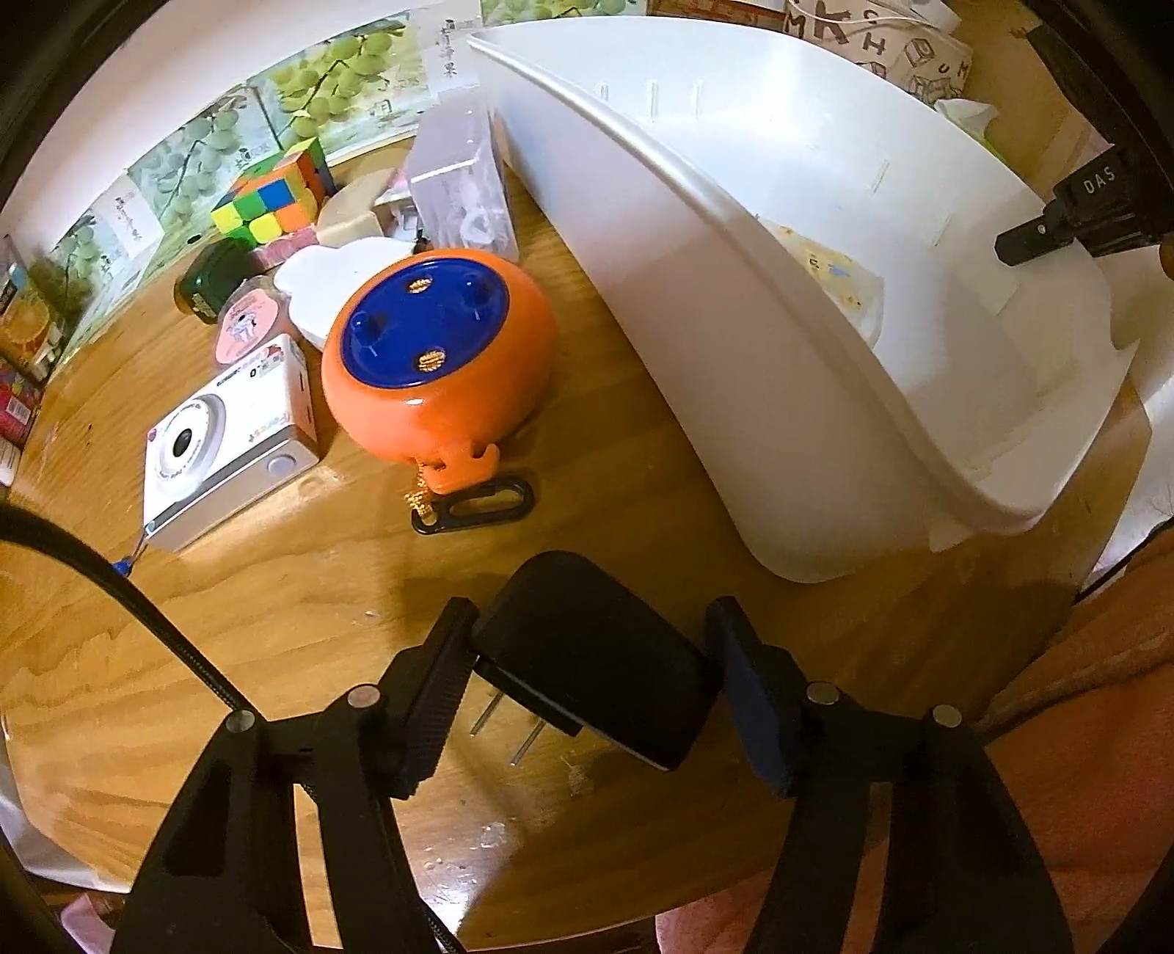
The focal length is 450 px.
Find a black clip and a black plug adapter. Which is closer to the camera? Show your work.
Black clip: pixel (478, 503), depth ≈ 13.7 cm
Black plug adapter: pixel (594, 646), depth ≈ 10.1 cm
Depths: 10.1 < 13.7
Closer: black plug adapter
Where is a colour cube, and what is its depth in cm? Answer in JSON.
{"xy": [271, 195], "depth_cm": 15.1}
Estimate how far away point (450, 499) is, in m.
0.130
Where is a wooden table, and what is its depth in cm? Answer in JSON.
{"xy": [293, 624], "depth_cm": 12.3}
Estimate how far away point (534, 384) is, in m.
0.127
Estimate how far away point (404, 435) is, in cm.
11.6
